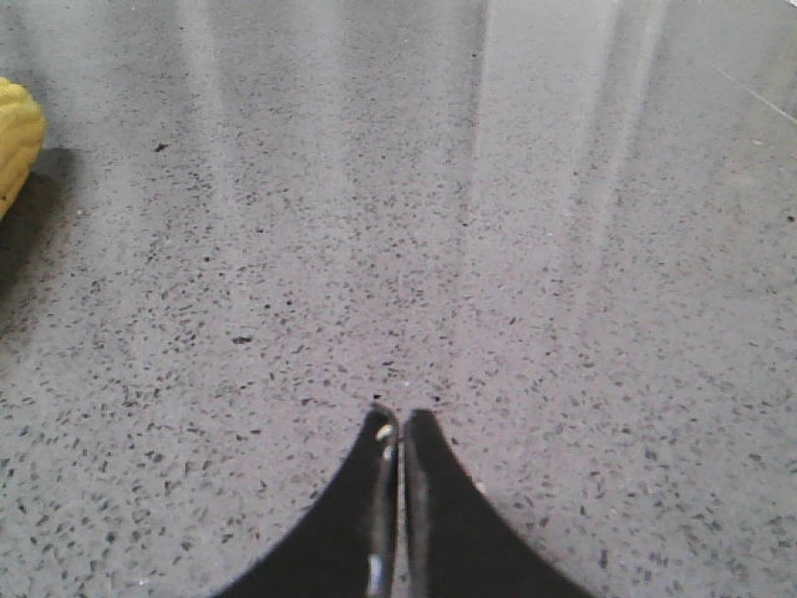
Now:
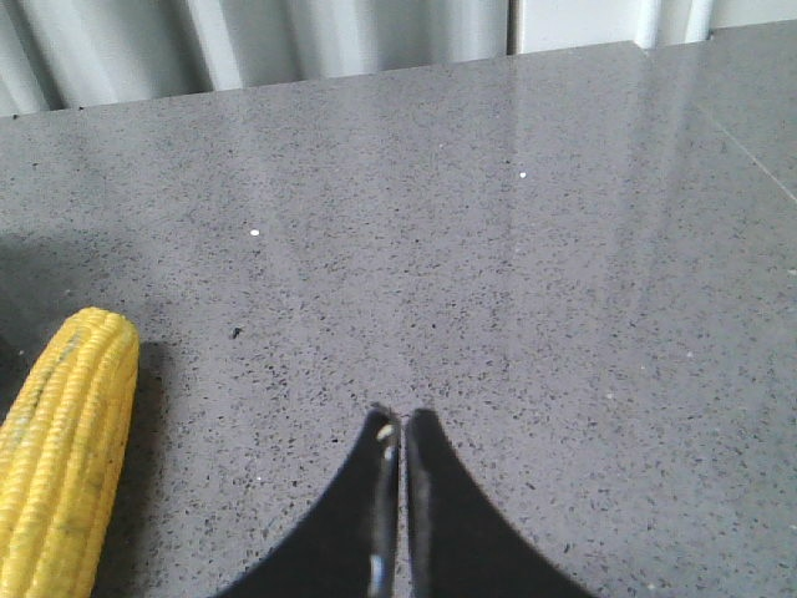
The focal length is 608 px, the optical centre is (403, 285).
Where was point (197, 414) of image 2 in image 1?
[102, 202]
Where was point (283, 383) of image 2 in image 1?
[207, 186]
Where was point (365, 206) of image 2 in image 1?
[320, 72]
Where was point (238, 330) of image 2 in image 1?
[163, 146]
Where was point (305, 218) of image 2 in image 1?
[254, 76]
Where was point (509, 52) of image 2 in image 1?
out of view
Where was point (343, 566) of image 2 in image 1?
on the gripper
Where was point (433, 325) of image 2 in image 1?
[382, 156]
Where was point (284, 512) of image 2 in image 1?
[190, 280]
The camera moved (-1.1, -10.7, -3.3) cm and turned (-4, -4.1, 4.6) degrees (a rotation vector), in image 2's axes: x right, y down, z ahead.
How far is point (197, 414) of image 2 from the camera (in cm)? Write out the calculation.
Same point in image 1: (102, 202)
Lens distortion: small
Corrected for the turn = (102, 202) rotated by (4, 4.1, -4.6) degrees = (144, 184)
Shift in y = 184 − 414 = -230 px
Pixels from centre = 184 − 285 = -101 px
Depth = (focal length × move down − pixels from centre × move ahead) / shift = (608 × (-10.7) − (-101) × (-3.3)) / (-230) = (-6505.6 − 333.3) / (-230) = -6838.9 / (-230) = 29.7 cm
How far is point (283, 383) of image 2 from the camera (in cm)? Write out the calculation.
Same point in image 1: (207, 186)
Lens distortion: small
Corrected for the turn = (207, 186) rotated by (4, 4.1, -4.6) degrees = (243, 159)
Shift in y = 159 − 383 = -224 px
Pixels from centre = 159 − 285 = -126 px
Depth = (focal length × move down − pixels from centre × move ahead) / shift = (608 × (-10.7) − (-126) × (-3.3)) / (-224) = (-6505.6 − 415.8) / (-224) = -6921.4 / (-224) = 30.9 cm
